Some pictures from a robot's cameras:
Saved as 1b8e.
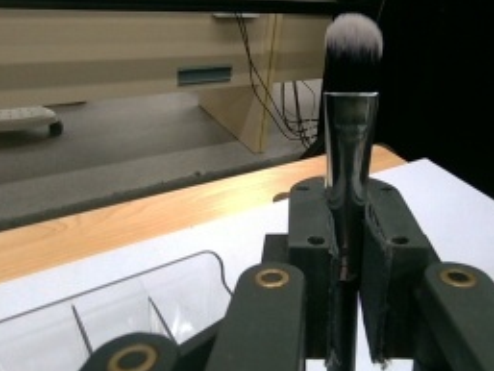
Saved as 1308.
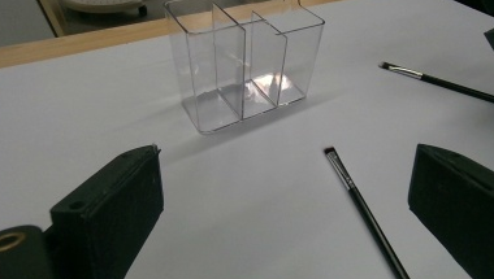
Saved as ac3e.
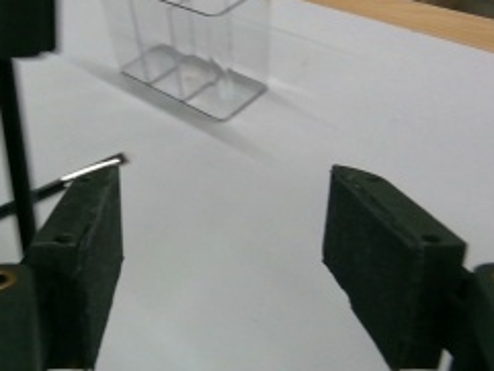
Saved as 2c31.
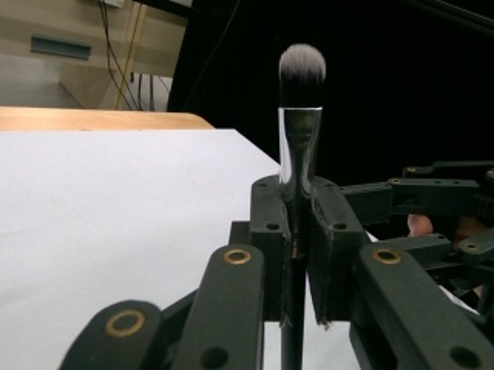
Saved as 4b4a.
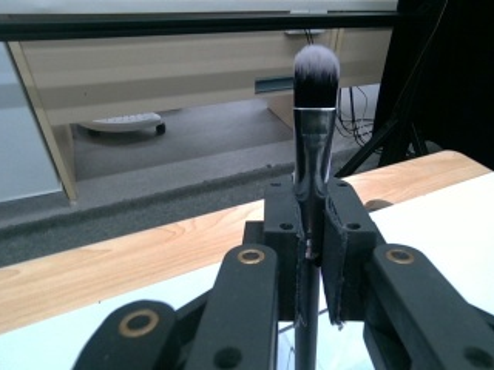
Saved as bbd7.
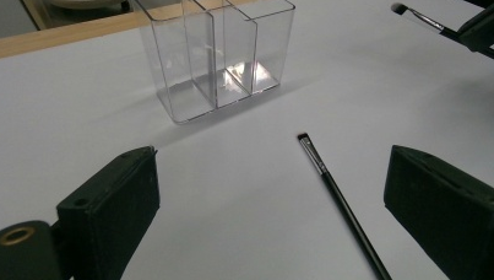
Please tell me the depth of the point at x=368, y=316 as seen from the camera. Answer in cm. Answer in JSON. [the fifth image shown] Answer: {"result_cm": 7.6}
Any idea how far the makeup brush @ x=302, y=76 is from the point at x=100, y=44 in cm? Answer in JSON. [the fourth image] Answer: {"result_cm": 156.9}
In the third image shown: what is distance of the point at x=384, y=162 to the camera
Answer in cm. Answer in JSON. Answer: {"result_cm": 30.1}
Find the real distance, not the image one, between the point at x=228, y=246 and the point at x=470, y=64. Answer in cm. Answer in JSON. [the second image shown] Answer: {"result_cm": 40.7}
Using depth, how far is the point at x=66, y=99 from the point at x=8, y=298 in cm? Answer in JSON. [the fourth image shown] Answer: {"result_cm": 181.5}
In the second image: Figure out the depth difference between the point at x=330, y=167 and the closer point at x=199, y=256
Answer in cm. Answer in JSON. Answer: {"result_cm": 5.5}
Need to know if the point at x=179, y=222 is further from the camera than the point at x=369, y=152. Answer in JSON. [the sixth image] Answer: {"result": false}
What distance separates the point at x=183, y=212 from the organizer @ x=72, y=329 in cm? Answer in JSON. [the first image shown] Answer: {"result_cm": 26.6}
